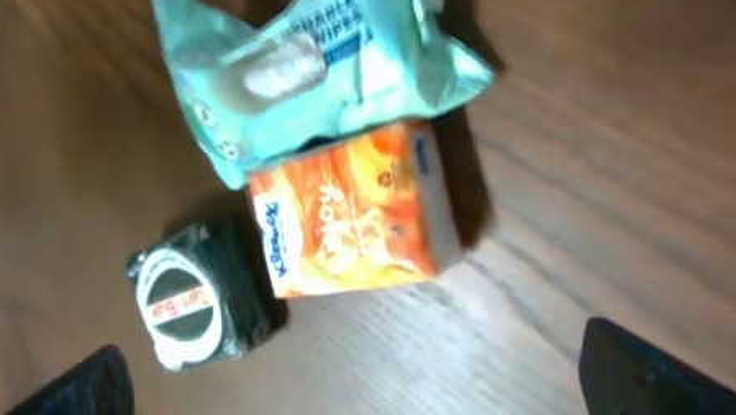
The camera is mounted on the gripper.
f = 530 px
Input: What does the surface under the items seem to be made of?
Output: It seems to be made of wood, as it's brown with visible grain.
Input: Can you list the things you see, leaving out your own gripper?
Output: Wipes pack, Kleenex pack, small dark package, wooden surface.
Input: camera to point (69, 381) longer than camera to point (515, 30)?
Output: No
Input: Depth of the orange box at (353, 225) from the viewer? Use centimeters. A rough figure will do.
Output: Its depth is about 19 centimeters.
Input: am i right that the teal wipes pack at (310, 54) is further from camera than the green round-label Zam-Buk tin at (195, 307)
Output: No
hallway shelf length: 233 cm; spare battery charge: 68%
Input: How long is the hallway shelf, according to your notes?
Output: The hallway shelf is 233 cm long.
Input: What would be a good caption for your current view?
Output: Three small packaged items sit close together on a brown surface.
